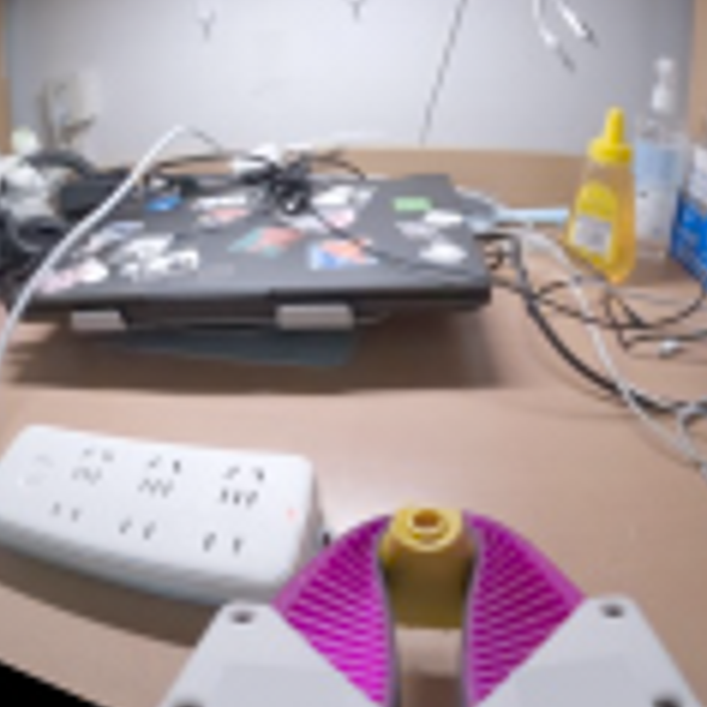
> What's the distance between the surface at [74, 524] and the surface at [458, 110]?
About 0.670 metres.
> what depth is the surface at [194, 308] at
0.319 metres, roughly.
> From where this photo was taken, how far away is the surface at [650, 602]?
Depth: 0.184 metres.
> distance camera the surface at [626, 632]
The depth is 0.082 metres.
> In terms of distance from the camera, by what margin does the surface at [422, 326] exceed the surface at [74, 524]?
That's about 0.177 metres.
> Distance of the surface at [212, 200] from the lens?
0.470 metres or so.
